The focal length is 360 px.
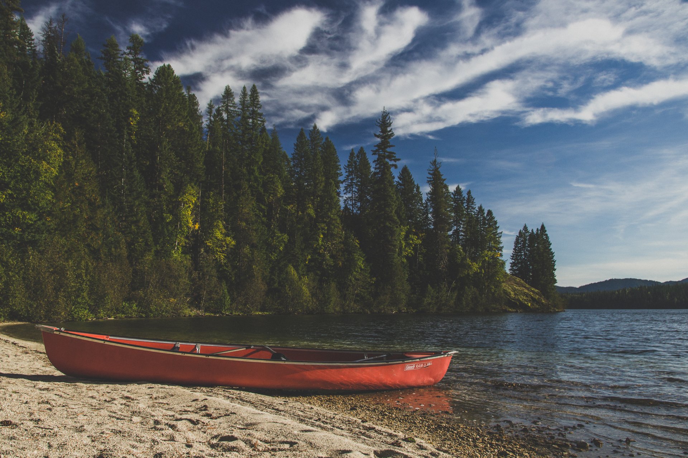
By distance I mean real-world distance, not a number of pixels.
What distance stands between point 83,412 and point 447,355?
368 inches

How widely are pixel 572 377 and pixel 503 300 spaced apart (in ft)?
194

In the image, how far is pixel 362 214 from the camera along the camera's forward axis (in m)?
66.9

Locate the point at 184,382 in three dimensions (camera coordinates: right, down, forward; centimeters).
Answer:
(-407, 391, 912)

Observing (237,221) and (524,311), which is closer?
(237,221)

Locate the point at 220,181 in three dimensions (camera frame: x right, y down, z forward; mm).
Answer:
(-17642, -6754, 51312)

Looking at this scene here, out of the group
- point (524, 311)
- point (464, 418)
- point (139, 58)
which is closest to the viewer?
point (464, 418)

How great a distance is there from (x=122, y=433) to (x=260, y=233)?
1773 inches

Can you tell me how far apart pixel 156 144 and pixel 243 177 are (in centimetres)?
1254

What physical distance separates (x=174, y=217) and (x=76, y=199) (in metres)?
10.3

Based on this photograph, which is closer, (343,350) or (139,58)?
(343,350)

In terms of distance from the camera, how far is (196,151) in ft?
153

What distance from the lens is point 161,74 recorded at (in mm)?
44969

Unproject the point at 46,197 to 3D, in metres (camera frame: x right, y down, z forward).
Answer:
(-23.35, -2.49, 28.09)

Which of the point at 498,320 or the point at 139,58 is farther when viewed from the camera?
the point at 139,58

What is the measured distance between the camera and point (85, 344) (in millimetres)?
8703

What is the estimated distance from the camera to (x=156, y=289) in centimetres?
3550

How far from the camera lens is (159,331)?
72.3 feet

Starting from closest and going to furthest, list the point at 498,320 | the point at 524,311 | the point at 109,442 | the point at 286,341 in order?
the point at 109,442
the point at 286,341
the point at 498,320
the point at 524,311

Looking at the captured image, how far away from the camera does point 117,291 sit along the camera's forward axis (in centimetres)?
3152

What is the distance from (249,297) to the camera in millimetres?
44781

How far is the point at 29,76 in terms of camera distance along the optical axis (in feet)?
130

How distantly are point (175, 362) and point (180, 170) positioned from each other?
40.9 m
